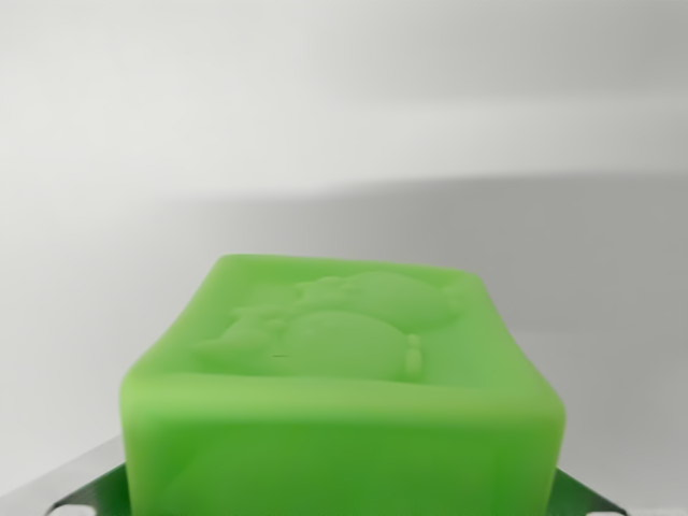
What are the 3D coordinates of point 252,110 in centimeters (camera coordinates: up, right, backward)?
(4.8, -3.2, -17.6)

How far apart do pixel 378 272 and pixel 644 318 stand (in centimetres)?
14.1

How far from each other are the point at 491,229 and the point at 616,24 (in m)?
0.073

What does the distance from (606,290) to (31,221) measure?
0.201m

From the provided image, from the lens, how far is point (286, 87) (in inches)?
6.84

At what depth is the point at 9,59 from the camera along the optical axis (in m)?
0.172

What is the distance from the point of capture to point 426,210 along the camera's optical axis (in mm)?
185

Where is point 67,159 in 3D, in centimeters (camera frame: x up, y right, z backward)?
(3.3, -9.4, -18.1)

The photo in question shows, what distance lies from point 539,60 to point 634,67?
0.099ft

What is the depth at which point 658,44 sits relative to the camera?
17.0 cm

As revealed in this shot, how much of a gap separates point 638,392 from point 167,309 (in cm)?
17.7

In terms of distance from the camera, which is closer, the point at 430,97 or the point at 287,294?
the point at 287,294

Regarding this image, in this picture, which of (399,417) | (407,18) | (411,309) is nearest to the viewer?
(399,417)

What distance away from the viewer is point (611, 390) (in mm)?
206

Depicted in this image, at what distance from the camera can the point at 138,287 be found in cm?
19.4

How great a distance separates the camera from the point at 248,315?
0.083m

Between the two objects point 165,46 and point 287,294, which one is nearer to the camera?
point 287,294

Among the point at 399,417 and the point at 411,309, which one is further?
the point at 411,309

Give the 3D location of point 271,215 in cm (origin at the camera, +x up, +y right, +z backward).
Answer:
(1.5, -2.8, -18.6)

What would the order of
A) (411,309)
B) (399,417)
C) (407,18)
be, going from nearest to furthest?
(399,417), (411,309), (407,18)

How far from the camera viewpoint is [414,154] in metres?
0.180

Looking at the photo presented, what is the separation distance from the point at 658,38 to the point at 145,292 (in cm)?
18.8

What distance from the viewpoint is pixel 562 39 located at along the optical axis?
0.169m
